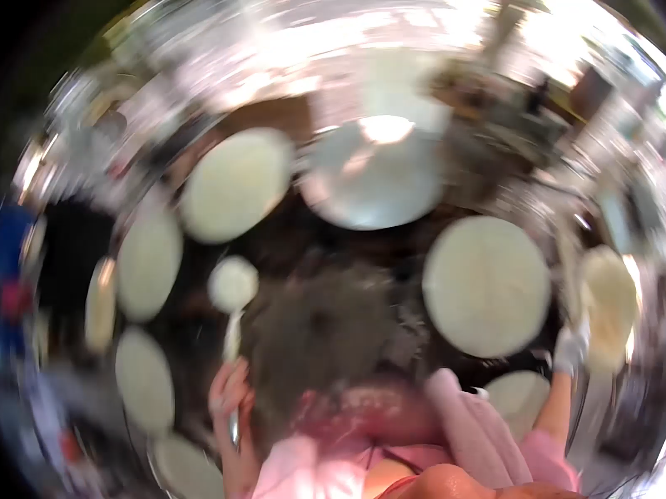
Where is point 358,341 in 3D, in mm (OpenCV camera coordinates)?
(135, 507, 1353)

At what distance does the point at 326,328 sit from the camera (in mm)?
1388

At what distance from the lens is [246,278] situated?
0.45 meters

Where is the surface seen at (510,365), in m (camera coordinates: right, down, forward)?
(0.546, 0.355, 0.591)

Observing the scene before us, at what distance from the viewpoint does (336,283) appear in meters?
1.36

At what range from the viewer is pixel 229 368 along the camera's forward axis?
345 millimetres

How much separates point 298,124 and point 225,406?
4.630 ft

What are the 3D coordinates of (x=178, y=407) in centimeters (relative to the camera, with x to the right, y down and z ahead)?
(-56.4, 53.9, 65.1)

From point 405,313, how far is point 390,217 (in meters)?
0.82

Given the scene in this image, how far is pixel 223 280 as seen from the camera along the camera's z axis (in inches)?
17.78

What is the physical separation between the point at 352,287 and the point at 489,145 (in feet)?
3.18

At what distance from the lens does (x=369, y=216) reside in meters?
0.65

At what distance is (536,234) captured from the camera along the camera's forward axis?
1.26 meters

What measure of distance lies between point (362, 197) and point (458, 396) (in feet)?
1.67

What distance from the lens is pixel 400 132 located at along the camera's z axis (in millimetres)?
706

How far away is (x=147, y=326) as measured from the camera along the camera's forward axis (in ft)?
2.37

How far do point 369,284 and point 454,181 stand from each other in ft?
2.52
